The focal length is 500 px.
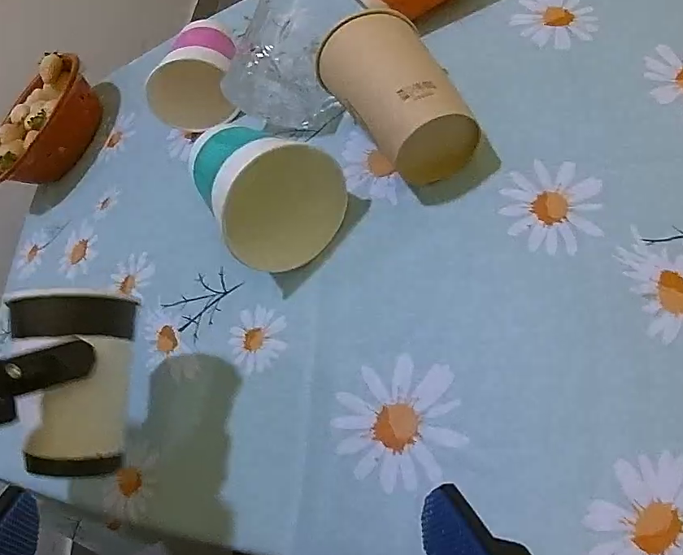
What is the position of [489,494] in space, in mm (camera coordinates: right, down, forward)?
(68, 89, 195)

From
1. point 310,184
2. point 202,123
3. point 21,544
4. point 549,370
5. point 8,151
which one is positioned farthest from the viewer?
point 8,151

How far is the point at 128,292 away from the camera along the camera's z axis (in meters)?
0.362

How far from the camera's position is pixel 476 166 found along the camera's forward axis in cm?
26.5

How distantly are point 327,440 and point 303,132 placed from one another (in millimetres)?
208

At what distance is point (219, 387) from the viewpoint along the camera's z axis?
28.4 centimetres

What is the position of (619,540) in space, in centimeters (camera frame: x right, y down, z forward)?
(12.1, 9.7, 16.1)

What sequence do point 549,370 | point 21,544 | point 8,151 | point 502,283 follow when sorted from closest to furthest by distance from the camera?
point 21,544 → point 549,370 → point 502,283 → point 8,151

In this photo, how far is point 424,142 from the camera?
9.45 inches

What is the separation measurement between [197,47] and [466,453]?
33.2 cm

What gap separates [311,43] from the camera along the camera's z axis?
293 millimetres

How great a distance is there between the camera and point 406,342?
0.798 ft

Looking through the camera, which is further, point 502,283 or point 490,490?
point 502,283

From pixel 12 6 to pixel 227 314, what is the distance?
977 millimetres

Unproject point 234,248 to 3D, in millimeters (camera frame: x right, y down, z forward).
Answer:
(-55, -16, 257)

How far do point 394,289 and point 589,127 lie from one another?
0.144 meters

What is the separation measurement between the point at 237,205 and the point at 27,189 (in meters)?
0.762

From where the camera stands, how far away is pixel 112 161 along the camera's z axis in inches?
18.09

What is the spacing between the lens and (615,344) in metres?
0.196

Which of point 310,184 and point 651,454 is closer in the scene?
point 651,454

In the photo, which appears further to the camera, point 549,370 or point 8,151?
point 8,151

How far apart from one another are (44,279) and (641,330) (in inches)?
19.62

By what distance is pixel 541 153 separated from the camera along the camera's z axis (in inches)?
9.81
